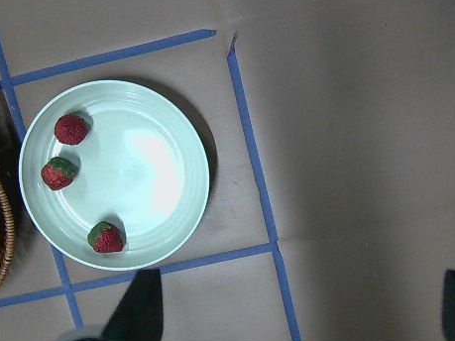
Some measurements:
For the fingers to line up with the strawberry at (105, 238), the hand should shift 17.7 centimeters left.
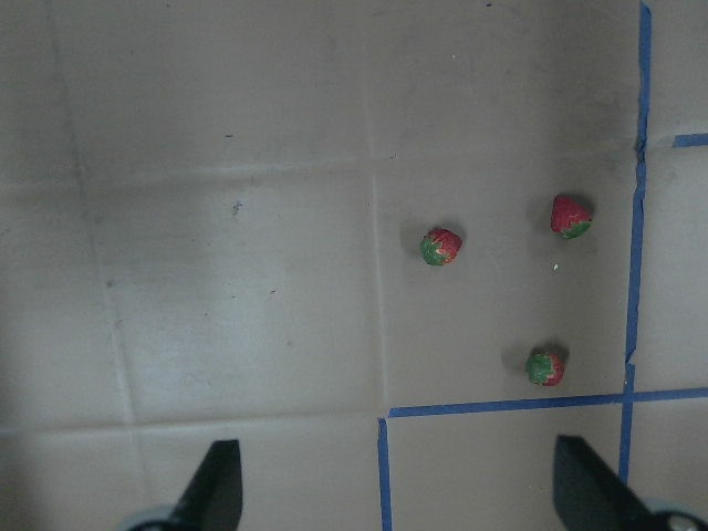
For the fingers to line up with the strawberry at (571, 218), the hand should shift 16.4 centimeters right.
